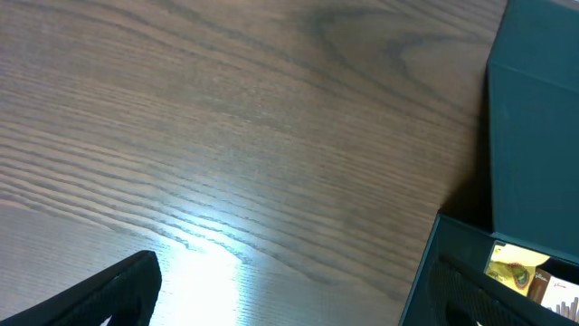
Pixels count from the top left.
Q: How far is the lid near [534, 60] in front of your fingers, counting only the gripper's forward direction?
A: 24.8 cm
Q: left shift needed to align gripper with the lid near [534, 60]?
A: no
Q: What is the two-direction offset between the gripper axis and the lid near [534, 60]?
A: right by 25.2 cm, up by 3.6 cm
